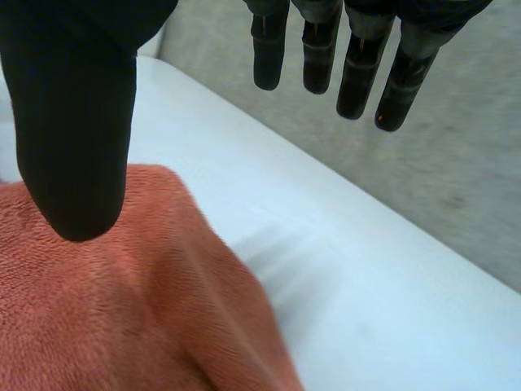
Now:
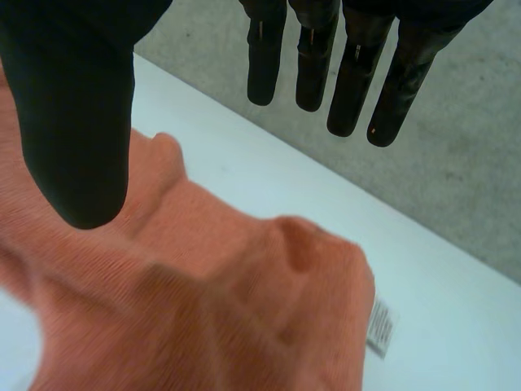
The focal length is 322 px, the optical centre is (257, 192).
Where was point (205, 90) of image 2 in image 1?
[308, 148]
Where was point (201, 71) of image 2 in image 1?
[305, 127]
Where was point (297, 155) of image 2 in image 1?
[424, 236]
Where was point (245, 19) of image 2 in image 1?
hidden
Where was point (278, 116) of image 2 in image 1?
[396, 185]
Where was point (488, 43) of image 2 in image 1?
out of view
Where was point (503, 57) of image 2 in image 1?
out of view
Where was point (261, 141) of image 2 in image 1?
[380, 216]
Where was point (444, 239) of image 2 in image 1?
out of view
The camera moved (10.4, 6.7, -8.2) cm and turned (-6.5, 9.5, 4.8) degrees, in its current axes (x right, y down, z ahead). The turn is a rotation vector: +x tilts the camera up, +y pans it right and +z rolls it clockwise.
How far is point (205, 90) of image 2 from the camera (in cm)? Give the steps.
Match in image 1: (308, 148)
Lens distortion: small
Corrected for the turn = (308, 148) rotated by (6.5, -9.5, -4.8) degrees = (249, 109)
Shift in x = 249 - 205 = 44 px
Pixels from centre = 249 - 257 = -8 px
Depth = (focal length * move right - pixels from centre * move ahead) / shift = (322 * 10.4 - (-8) * (-8.2)) / 44 = (3348.8 - 65.6) / 44 = 3283.2 / 44 = 74.6 cm
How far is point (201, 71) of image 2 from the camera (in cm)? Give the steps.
Match in image 1: (305, 127)
Lens distortion: small
Corrected for the turn = (305, 127) rotated by (6.5, -9.5, -4.8) degrees = (245, 87)
Shift in x = 245 - 201 = 44 px
Pixels from centre = 245 - 257 = -12 px
Depth = (focal length * move right - pixels from centre * move ahead) / shift = (322 * 10.4 - (-12) * (-8.2)) / 44 = (3348.8 - 98.4) / 44 = 3250.4 / 44 = 73.9 cm
